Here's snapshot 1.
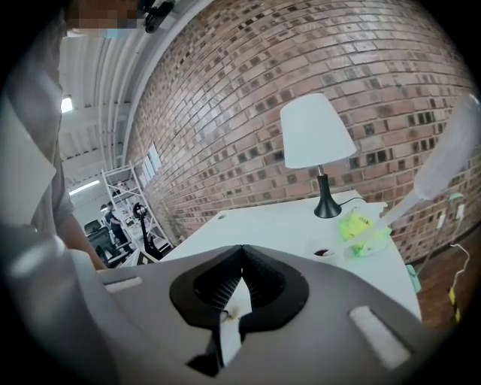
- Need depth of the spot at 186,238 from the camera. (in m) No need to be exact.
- Somewhere near 1.44m.
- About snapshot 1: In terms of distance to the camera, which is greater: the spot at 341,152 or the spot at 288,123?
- The spot at 288,123 is farther.
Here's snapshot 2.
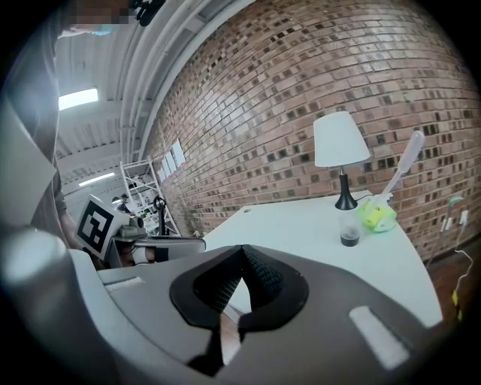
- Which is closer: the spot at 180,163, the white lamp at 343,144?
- The closer one is the white lamp at 343,144.
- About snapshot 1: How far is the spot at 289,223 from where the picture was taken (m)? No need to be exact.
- About 0.38m from the camera.
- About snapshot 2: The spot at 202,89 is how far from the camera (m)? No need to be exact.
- 0.77m from the camera.
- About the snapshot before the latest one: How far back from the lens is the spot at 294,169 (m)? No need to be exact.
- About 0.49m.
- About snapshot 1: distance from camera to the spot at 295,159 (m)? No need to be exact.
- I'd say 0.27m.
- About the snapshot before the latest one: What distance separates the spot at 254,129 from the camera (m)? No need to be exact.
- Looks like 0.50m.
